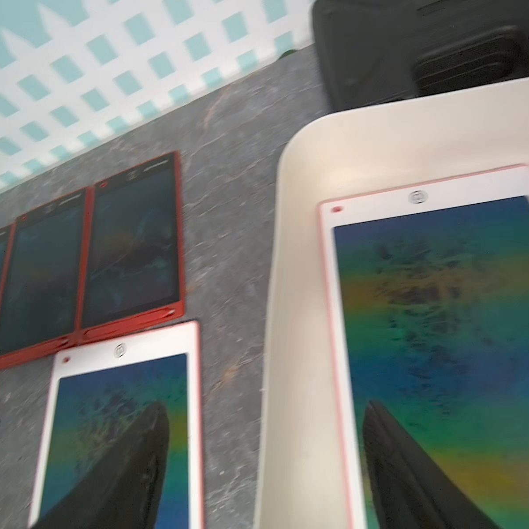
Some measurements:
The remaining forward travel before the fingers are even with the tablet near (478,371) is 10.4 cm.
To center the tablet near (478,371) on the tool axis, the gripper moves 16.0 cm to the right and 8.7 cm down.
